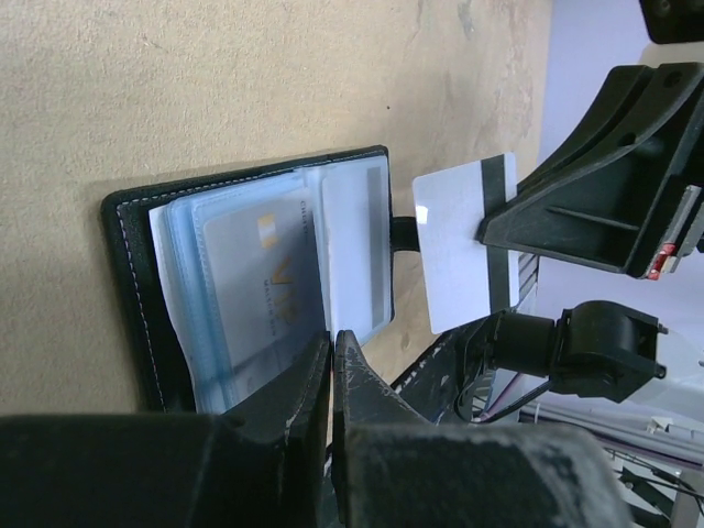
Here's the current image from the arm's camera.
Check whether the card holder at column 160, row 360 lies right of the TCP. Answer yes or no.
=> No.
